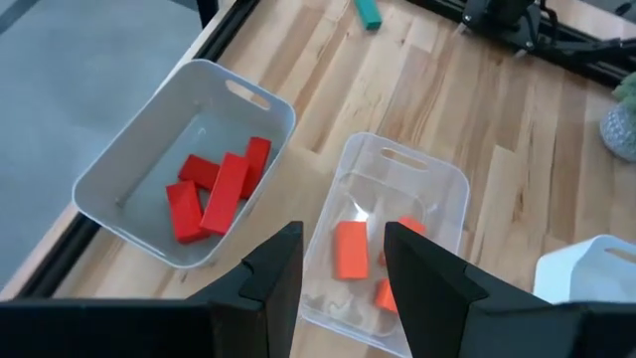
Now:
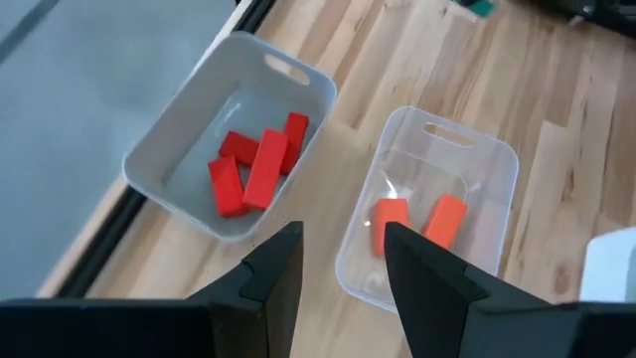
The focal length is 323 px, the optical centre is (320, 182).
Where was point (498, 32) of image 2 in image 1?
[452, 62]
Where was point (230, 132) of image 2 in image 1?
[190, 156]
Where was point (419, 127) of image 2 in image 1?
[378, 152]
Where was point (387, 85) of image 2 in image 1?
[348, 110]
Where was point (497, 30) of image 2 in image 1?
[451, 60]
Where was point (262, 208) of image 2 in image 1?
[221, 233]
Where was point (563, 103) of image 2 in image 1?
[512, 129]
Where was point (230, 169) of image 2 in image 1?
[189, 193]
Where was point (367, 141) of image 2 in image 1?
[327, 165]
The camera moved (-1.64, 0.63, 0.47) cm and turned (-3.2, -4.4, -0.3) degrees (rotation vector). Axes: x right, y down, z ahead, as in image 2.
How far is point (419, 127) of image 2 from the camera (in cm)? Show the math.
In image 1: (378, 152)
Lens distortion: small
Without the rotation = (378, 152) rotated by (3.2, 4.4, 0.3) degrees = (405, 133)
Disparity in x = 405 − 419 = -14 px
Pixels from centre = 405 − 320 = 85 px
Depth = (focal length × move right − pixels from centre × move ahead) / disparity = (323 × (-1.64) − 85 × 0.47) / (-14) = (-529.72 − 39.95) / (-14) = -569.67 / (-14) = 40.7 cm
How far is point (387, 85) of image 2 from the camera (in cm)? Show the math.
In image 1: (348, 110)
Lens distortion: small
Without the rotation = (348, 110) rotated by (3.2, 4.4, 0.3) degrees = (374, 90)
Disparity in x = 374 − 387 = -13 px
Pixels from centre = 374 − 320 = 54 px
Depth = (focal length × move right − pixels from centre × move ahead) / disparity = (323 × (-1.64) − 54 × 0.47) / (-13) = (-529.72 − 25.38) / (-13) = -555.1 / (-13) = 42.7 cm
